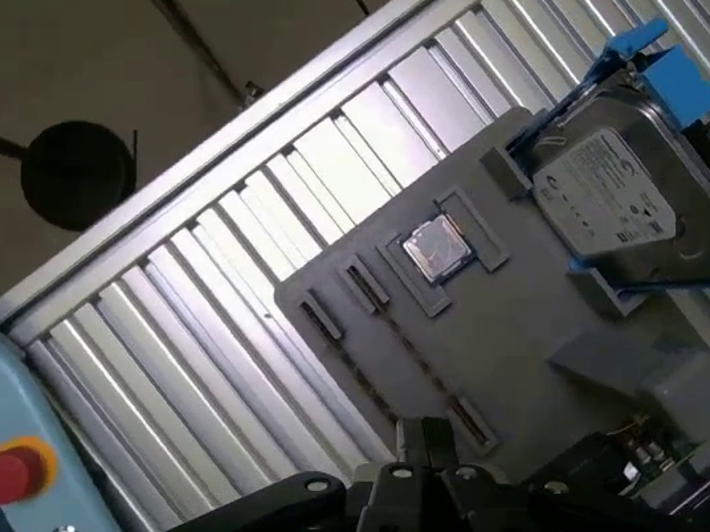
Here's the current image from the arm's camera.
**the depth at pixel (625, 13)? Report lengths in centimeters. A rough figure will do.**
34 centimeters

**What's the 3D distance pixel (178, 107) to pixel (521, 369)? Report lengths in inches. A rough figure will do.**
41 inches

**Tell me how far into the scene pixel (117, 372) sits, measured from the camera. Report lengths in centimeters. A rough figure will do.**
35 centimeters

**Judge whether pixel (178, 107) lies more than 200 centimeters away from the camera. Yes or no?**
no

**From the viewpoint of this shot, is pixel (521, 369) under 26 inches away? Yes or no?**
yes

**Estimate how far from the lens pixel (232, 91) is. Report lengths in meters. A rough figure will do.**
0.75 meters

